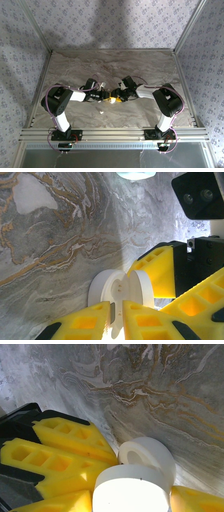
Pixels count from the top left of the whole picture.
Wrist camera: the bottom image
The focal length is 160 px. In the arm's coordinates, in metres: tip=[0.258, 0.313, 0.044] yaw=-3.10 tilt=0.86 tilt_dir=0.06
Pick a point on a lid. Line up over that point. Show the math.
Lid: at (132, 498)
Going straight down, the gripper lands at: (130, 494)
Gap right in the picture ~ 0.010 m
Gap up in the picture ~ 0.011 m (measured in the arm's xy plane; from this camera angle, the point appears below the landing spot)
Picture right, in the arm's axes = (cos(yaw), sin(yaw)) = (cos(-3.10), sin(-3.10)) = (-0.999, -0.042)
Picture up, in the arm's axes = (-sin(yaw), cos(yaw)) = (0.042, -0.999)
Move = gap right * picture right + gap up * picture up = 0.010 * (-0.999, -0.042) + 0.011 * (0.042, -0.999) = (-0.010, -0.011) m
Target = tip + move = (0.258, 0.313) + (-0.010, -0.011) = (0.248, 0.302) m
Length of the move = sqrt((-0.010)**2 + (-0.011)**2) = 0.015 m
Already lined up (within 0.02 m)? 0.015 < 0.02, so yes
